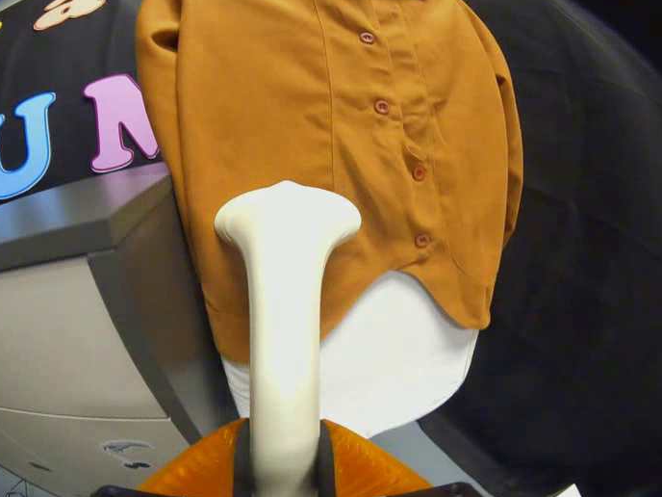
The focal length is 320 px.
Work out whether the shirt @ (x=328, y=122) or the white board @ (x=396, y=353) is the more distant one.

It's the white board.

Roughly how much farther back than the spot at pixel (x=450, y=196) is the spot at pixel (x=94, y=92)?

Looks like 20.4 centimetres.

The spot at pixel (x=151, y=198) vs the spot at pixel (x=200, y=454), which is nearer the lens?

The closer one is the spot at pixel (x=200, y=454).

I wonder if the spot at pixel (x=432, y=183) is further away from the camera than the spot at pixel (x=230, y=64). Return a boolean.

True

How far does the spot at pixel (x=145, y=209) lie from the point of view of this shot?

Close to 17.0 centimetres.

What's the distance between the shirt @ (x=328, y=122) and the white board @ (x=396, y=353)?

~31.2 centimetres

